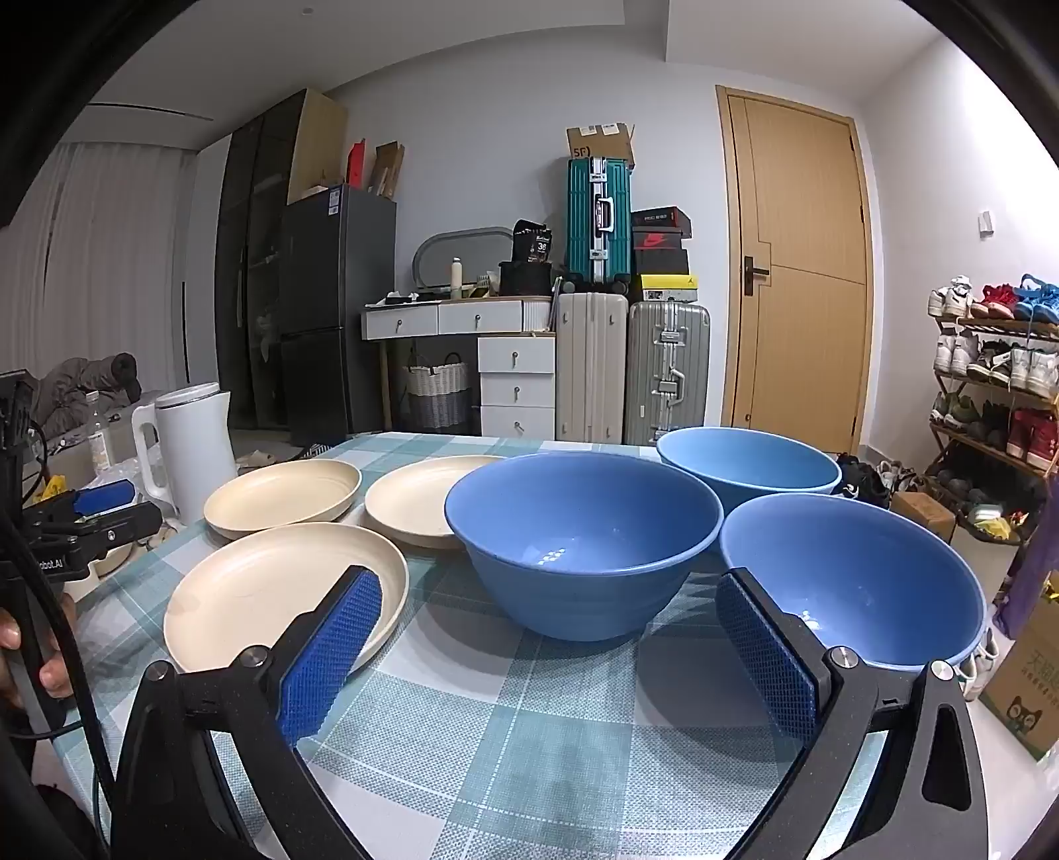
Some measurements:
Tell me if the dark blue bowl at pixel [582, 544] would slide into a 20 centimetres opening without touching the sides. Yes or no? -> yes
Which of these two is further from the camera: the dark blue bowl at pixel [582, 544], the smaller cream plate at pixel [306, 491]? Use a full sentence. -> Depth comparison of the dark blue bowl at pixel [582, 544] and the smaller cream plate at pixel [306, 491]: the farther is the smaller cream plate.
